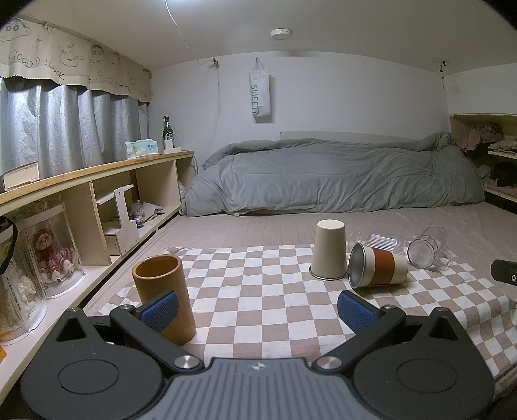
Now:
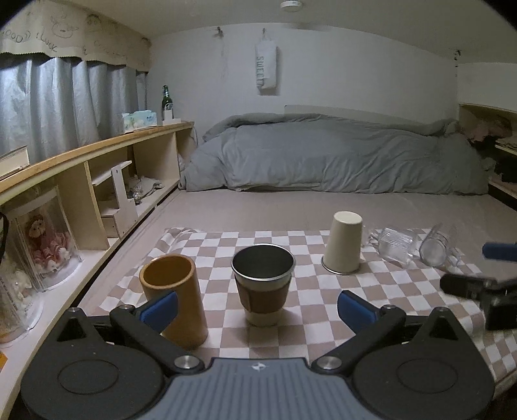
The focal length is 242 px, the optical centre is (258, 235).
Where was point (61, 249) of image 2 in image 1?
[66, 262]
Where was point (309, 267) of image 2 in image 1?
[297, 275]
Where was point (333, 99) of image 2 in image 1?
[326, 122]
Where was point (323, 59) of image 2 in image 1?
[315, 84]
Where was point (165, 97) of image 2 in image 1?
[166, 127]
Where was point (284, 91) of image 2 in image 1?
[279, 118]
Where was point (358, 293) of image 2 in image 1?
hidden
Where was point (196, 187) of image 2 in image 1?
[196, 213]
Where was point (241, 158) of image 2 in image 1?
[238, 184]
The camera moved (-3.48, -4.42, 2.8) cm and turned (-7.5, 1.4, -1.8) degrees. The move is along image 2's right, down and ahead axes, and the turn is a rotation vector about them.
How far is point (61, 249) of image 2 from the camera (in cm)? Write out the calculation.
In image 1: (66, 262)
Lens distortion: too large to triangulate
Estimated depth ~ 45.2 cm
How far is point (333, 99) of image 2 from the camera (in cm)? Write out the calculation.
In image 1: (326, 122)
Lens distortion: too large to triangulate
Estimated depth ~ 127.0 cm
